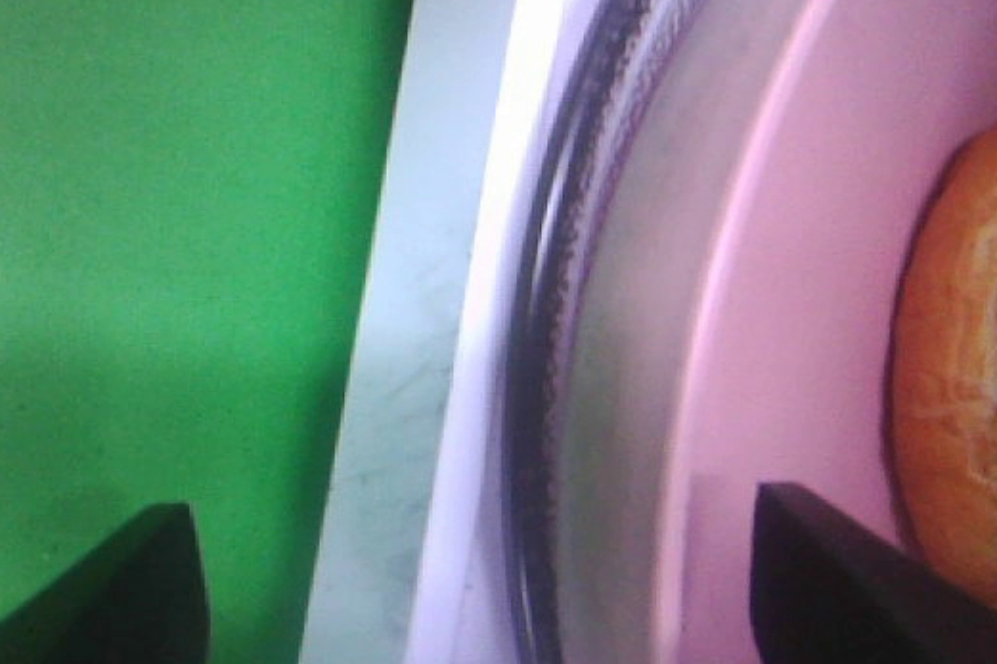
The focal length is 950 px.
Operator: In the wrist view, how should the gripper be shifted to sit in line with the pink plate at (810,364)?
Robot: Slide 6.0 cm to the right and 0.5 cm up.
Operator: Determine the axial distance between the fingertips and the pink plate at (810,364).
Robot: Approx. 4.8 cm.
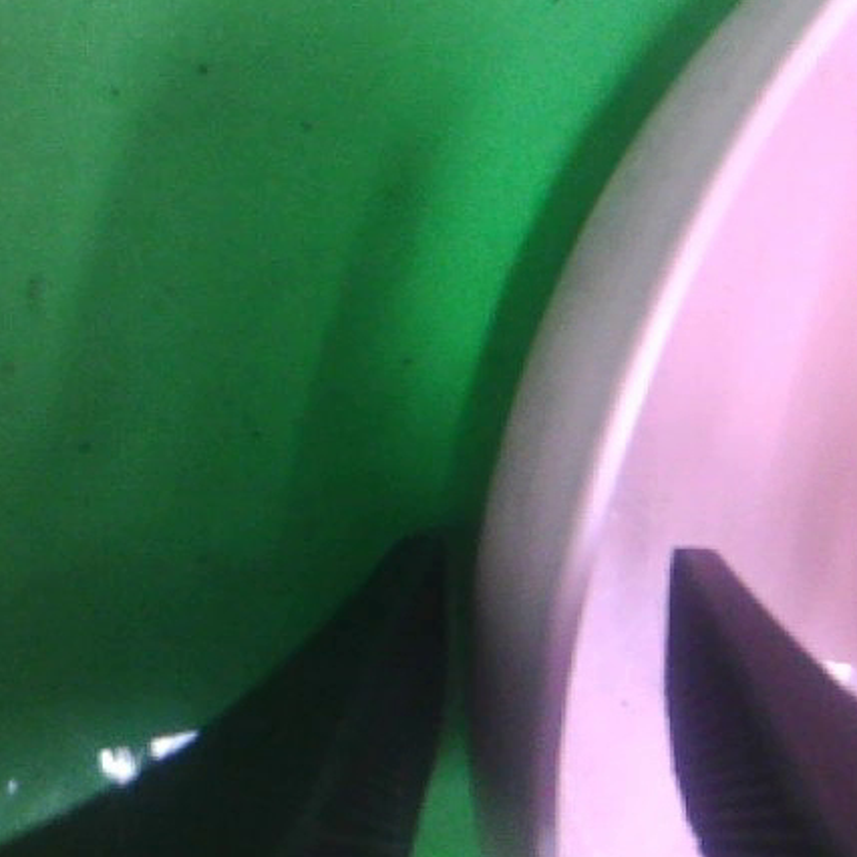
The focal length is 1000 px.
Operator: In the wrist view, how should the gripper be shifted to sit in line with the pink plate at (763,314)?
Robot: Slide 2.8 cm to the right and 2.9 cm up.
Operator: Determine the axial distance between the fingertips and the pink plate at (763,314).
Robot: Approx. 2.8 cm.
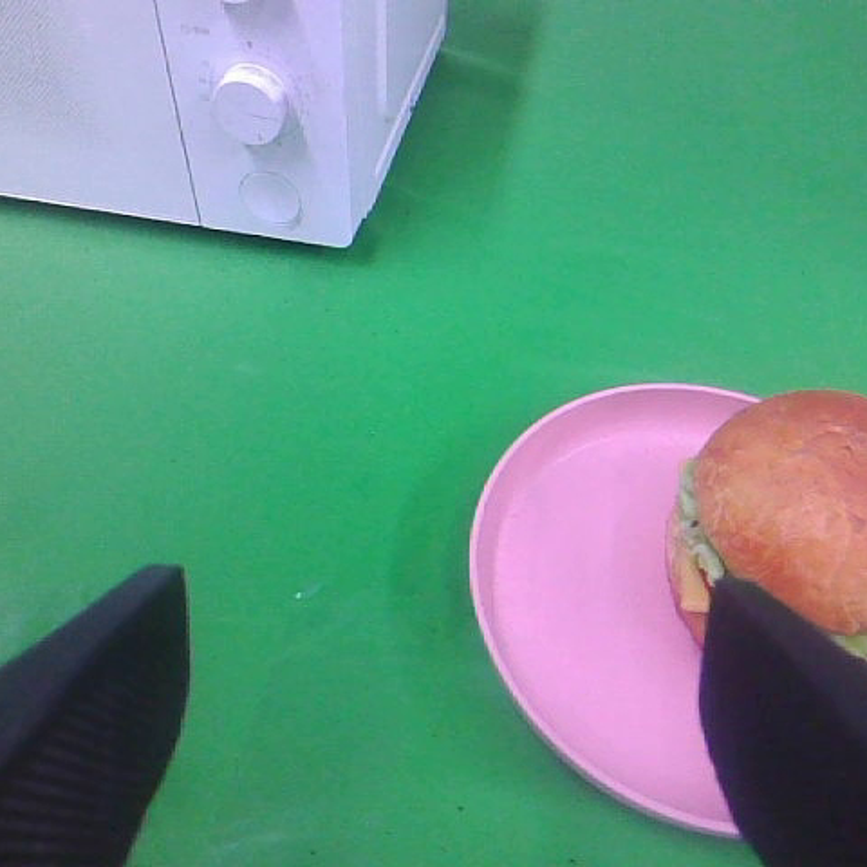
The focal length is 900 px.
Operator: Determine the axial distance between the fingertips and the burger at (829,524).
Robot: Approx. 15.4 cm.
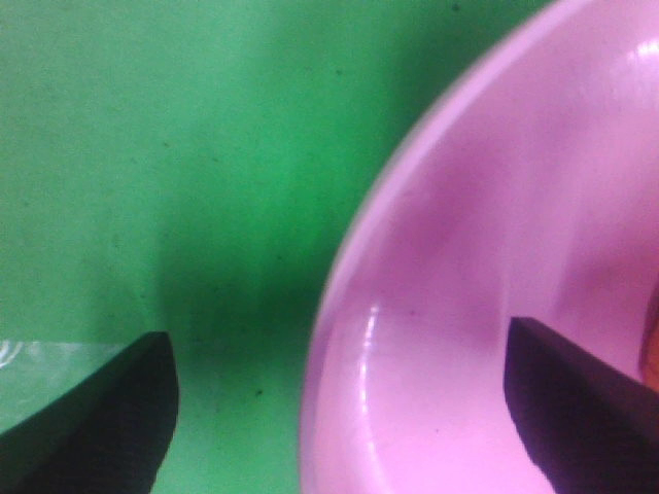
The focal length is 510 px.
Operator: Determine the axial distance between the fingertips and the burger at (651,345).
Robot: Approx. 1.6 cm.
